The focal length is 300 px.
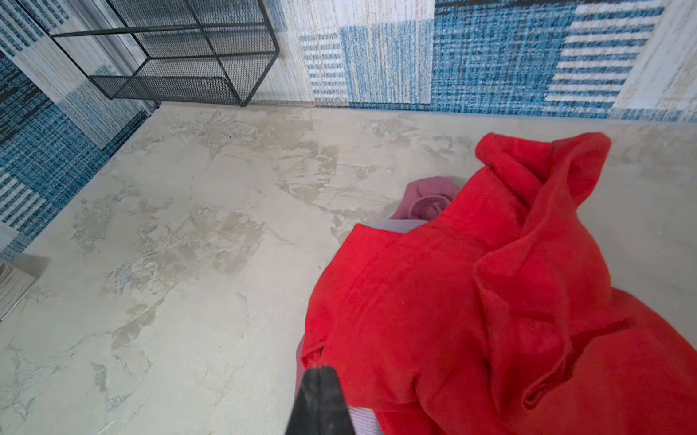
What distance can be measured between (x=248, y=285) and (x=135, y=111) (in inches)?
23.53

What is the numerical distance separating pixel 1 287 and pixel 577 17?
0.782 m

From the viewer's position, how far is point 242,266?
0.357 metres

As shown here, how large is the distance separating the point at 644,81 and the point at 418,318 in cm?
38.9

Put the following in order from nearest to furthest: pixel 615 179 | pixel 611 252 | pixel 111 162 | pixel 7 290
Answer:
pixel 611 252 < pixel 615 179 < pixel 7 290 < pixel 111 162

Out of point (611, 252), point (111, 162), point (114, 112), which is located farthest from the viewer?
point (114, 112)

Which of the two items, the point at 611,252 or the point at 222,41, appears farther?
the point at 222,41

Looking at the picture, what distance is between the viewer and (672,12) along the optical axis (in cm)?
31.8

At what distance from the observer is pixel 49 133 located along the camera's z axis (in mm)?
522

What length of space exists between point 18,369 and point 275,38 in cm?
53.5

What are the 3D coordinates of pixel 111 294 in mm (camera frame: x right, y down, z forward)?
(-317, 97, 369)

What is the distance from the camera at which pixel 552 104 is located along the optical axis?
41.5 cm

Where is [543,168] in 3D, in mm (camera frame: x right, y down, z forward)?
(138, -32, 230)

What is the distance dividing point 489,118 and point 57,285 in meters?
0.646

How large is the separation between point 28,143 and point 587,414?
0.817 metres

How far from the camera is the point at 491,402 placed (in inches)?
7.06

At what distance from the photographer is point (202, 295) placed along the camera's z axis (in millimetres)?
344

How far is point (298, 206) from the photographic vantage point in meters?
0.393

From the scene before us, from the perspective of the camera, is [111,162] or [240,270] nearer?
[240,270]

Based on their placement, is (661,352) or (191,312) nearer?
(661,352)

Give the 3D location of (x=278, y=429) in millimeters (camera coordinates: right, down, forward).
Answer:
(-62, 174, 256)

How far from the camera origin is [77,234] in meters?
0.450

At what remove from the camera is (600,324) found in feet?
0.637
